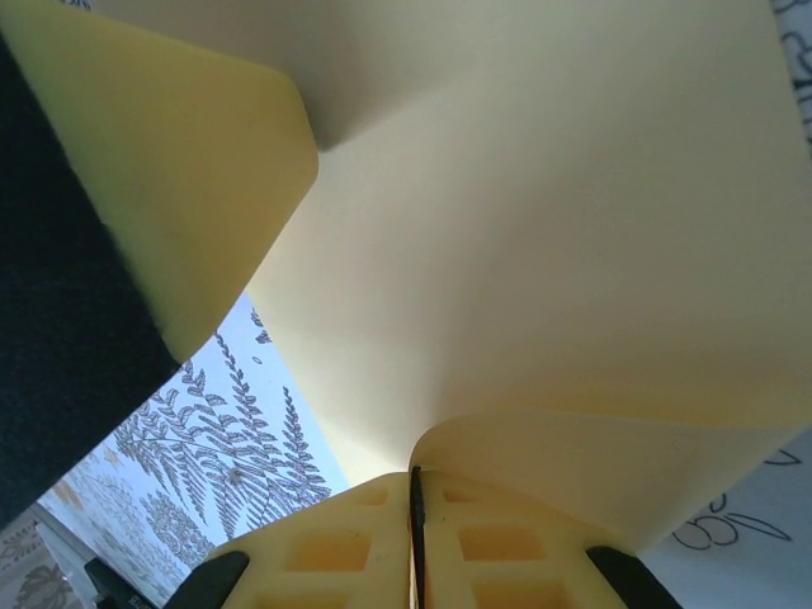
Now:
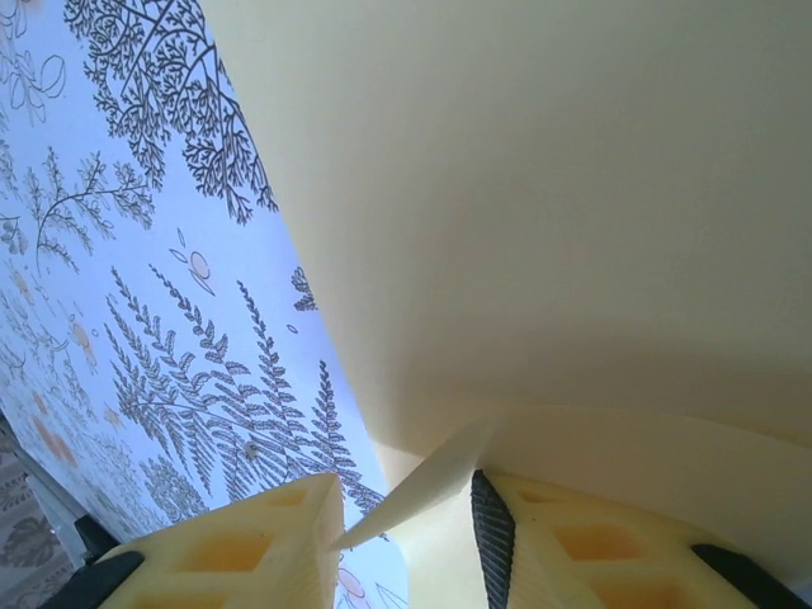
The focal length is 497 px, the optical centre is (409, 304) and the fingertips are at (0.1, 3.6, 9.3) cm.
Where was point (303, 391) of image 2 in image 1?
[273, 416]
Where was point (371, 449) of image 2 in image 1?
[336, 465]
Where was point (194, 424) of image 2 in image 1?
[184, 456]
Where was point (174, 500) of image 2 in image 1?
[174, 533]
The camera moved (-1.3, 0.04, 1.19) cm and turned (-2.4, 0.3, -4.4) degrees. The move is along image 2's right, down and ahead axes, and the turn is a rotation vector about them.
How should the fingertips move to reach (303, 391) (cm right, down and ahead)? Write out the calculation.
In image 1: (273, 416)
Lens distortion: small
With the camera's turn undone = (273, 416) rotated by (2.4, -0.3, 4.4) degrees = (264, 384)
Shift in x = 264 − 303 = -39 px
Pixels from centre = 264 − 409 = -145 px
Depth = (focal length × move right − pixels from centre × move ahead) / shift = (497 × (-1.3) − (-145) × 1.19) / (-39) = (-646.1 − (-172.55)) / (-39) = -473.55 / (-39) = 12.1 cm
Right of the camera = (x − centre x) × depth / focal length = (303 − 409) × 12.1 / 497 = -2.6 cm
Down from the camera = (y − centre y) × depth / focal length = (391 − 304) × 12.1 / 497 = 2.1 cm
Offset = (right, down, depth) − fingertips = (-2.6, 2.1, 12.1) − (0.1, 3.6, 9.3) = (-2.7, -1.5, 2.8) cm
Would the fingertips close on that exact spot? no
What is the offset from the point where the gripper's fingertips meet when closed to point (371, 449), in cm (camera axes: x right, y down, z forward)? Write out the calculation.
In image 1: (336, 465)
Lens distortion: small
With the camera's turn undone = (336, 465) rotated by (2.4, -0.3, 4.4) degrees = (323, 436)
Shift in x = 323 − 371 = -48 px
Pixels from centre = 323 − 409 = -86 px
Depth = (focal length × move right − pixels from centre × move ahead) / shift = (497 × (-1.3) − (-86) × 1.19) / (-48) = (-646.1 − (-102.34)) / (-48) = -543.76 / (-48) = 11.3 cm
Right of the camera = (x − centre x) × depth / focal length = (371 − 409) × 11.3 / 497 = -0.9 cm
Down from the camera = (y − centre y) × depth / focal length = (449 − 304) × 11.3 / 497 = 3.3 cm
Offset = (right, down, depth) − fingertips = (-0.9, 3.3, 11.3) − (0.1, 3.6, 9.3) = (-1.0, -0.3, 2.0) cm
Would the fingertips close on that exact spot? no
